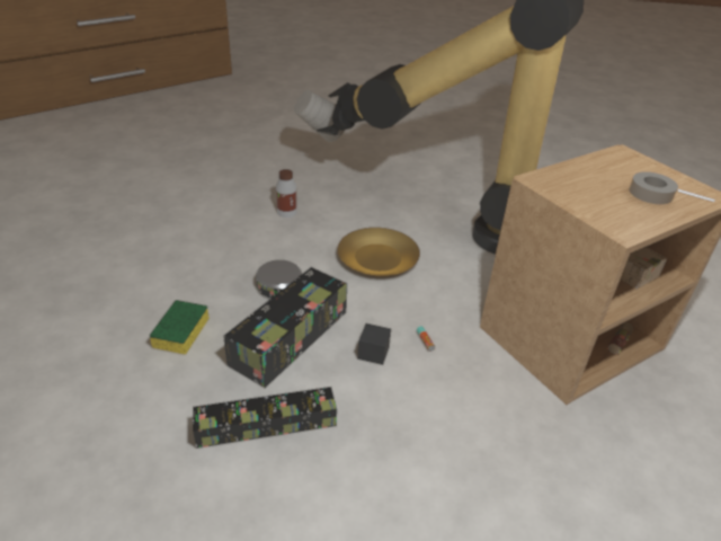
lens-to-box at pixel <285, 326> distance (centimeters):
93.6
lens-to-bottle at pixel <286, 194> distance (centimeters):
127.9
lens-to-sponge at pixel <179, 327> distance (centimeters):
97.9
